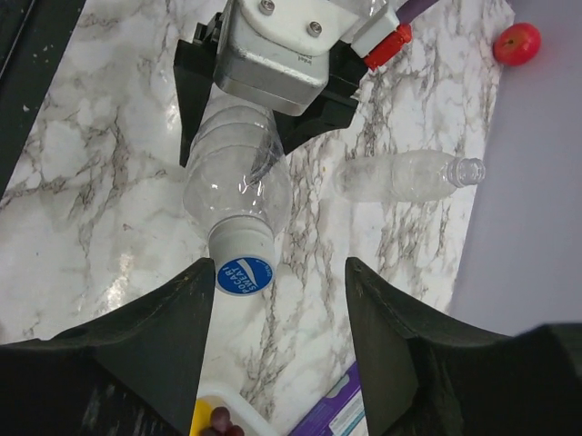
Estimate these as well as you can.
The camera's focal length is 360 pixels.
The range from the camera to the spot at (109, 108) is 36.8 centimeters.
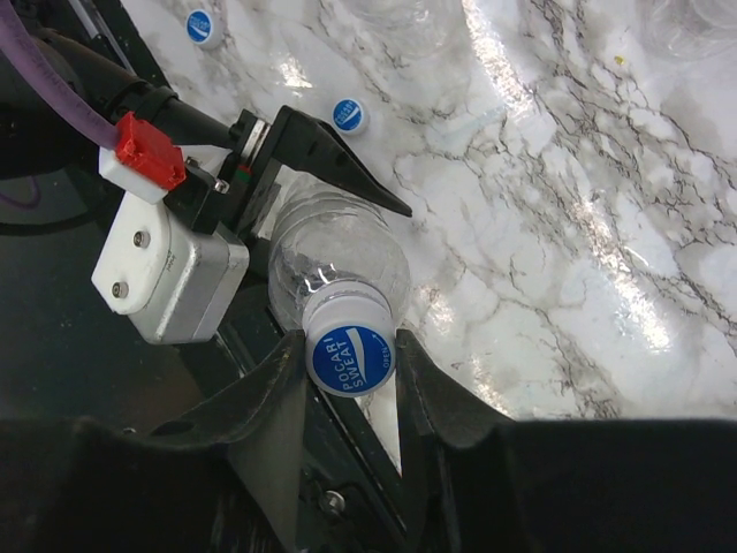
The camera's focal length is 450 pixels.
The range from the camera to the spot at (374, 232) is 18.6 centimeters.
